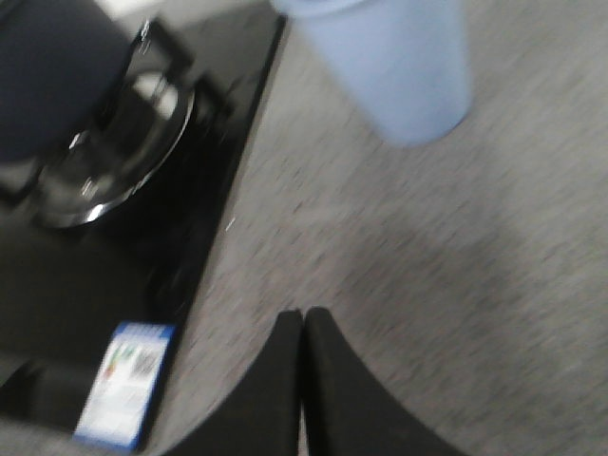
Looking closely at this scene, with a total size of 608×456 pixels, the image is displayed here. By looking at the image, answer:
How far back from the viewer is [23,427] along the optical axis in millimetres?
278

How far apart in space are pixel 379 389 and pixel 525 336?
13.4 cm

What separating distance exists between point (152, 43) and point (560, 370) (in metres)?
0.365

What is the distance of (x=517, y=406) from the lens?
17.6 cm

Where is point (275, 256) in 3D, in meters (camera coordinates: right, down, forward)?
(-0.018, 0.022, 0.268)

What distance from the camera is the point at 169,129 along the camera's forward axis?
0.376 meters

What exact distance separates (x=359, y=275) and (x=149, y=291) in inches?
5.45

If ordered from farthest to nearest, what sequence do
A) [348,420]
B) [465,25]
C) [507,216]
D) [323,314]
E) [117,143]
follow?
[117,143] → [465,25] → [507,216] → [323,314] → [348,420]

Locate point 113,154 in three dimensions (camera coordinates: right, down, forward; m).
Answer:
(-0.152, -0.050, 0.365)

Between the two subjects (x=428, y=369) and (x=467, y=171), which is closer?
(x=428, y=369)

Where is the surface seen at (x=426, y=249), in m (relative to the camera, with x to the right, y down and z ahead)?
(0.058, 0.015, 0.228)

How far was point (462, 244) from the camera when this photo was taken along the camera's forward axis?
22.1cm

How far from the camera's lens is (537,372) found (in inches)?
7.07

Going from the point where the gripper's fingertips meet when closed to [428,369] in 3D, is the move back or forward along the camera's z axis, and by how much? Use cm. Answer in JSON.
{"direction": "forward", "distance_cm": 8.0}

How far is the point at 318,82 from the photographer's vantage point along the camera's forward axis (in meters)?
0.343

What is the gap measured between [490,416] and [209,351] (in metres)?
0.143

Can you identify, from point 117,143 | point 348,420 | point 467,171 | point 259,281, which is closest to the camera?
point 348,420

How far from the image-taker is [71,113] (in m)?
0.322

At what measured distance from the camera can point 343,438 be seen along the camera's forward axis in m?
0.064

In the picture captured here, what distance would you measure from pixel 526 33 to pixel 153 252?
269mm

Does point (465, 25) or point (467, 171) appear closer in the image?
point (467, 171)

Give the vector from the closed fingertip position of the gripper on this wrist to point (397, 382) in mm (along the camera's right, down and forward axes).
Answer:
(38, 38, 83)

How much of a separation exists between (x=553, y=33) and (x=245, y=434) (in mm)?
285

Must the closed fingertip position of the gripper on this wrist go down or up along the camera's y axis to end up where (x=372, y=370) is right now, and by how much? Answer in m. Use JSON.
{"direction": "down", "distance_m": 0.036}

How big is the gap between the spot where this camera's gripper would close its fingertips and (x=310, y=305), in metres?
0.123

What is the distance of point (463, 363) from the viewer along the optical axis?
19.3 centimetres

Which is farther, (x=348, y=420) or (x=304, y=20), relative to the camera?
(x=304, y=20)
